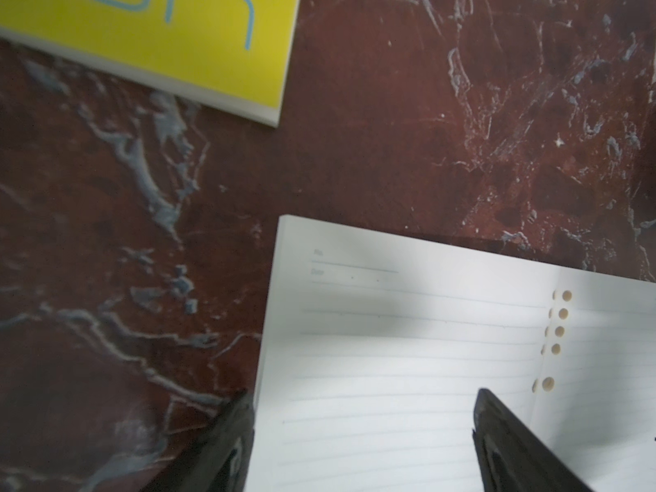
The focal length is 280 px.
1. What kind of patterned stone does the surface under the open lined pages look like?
Marble
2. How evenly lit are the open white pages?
They are unevenly lit, with soft shadows falling across parts of the paper.
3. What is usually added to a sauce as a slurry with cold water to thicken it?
Cornstarch
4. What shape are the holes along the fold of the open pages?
Small and round
